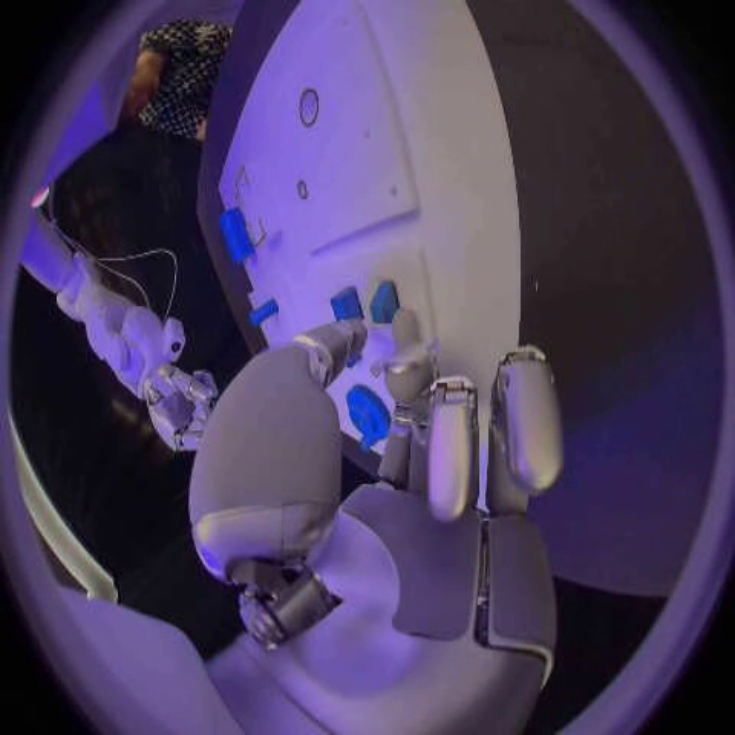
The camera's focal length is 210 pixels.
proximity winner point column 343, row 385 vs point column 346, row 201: Point column 346, row 201
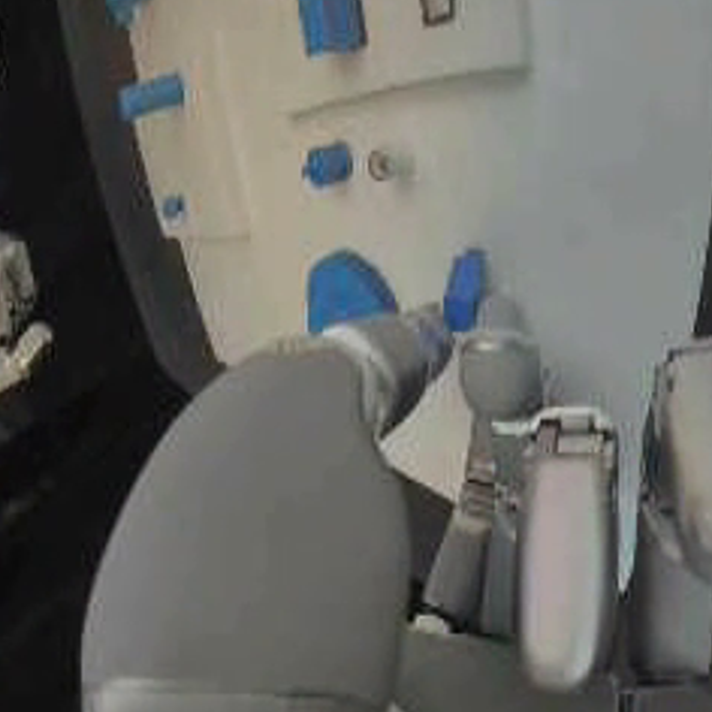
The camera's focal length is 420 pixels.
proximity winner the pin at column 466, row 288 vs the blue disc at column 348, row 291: The pin
